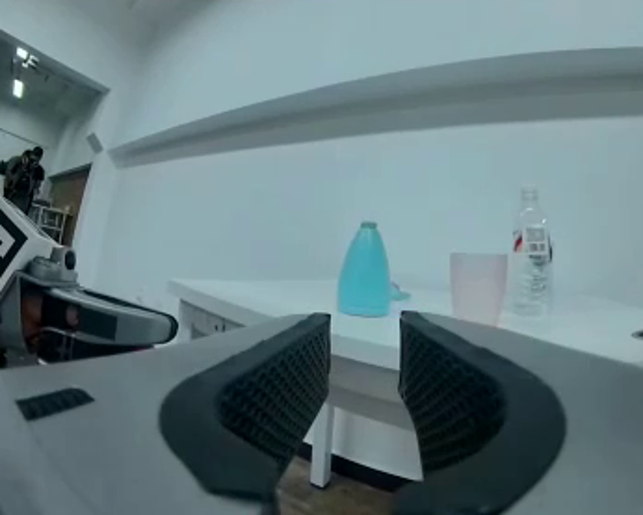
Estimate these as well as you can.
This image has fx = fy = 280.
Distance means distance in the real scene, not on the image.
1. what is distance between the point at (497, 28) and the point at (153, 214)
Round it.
8 feet
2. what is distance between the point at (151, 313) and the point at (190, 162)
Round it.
6 feet
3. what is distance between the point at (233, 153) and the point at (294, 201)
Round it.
2 feet
